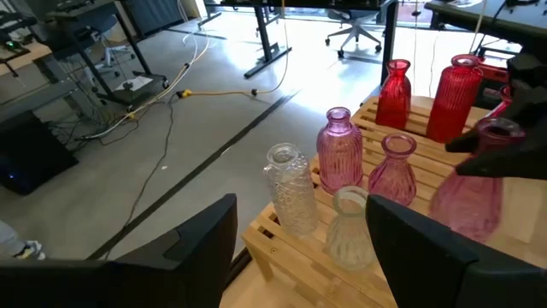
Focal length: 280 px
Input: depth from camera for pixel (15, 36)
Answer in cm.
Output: 235.1 centimeters
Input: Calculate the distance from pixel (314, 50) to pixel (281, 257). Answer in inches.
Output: 125.7 inches
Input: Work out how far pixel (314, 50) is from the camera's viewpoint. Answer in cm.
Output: 320.7 centimeters
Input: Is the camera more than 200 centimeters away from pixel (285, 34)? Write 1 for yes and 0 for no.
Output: 1
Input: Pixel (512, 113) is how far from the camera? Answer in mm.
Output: 254 millimeters
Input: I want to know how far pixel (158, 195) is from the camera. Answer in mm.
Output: 1920 millimeters
